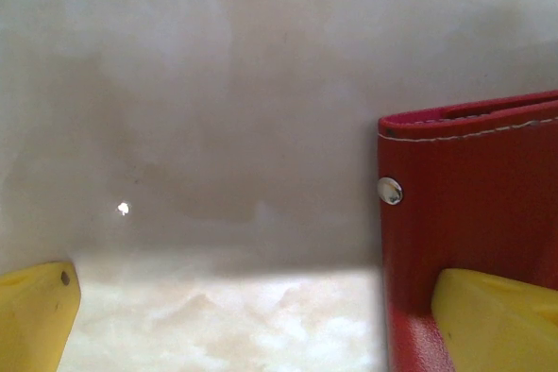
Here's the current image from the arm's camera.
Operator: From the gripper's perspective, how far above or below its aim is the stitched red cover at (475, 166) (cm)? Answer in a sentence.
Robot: To line the gripper up with the stitched red cover in its own frame, it must move 3.4 cm up.
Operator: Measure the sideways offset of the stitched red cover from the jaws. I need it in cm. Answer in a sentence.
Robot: Seen from the wrist camera, the stitched red cover is offset from the fingertips by 4.6 cm right.
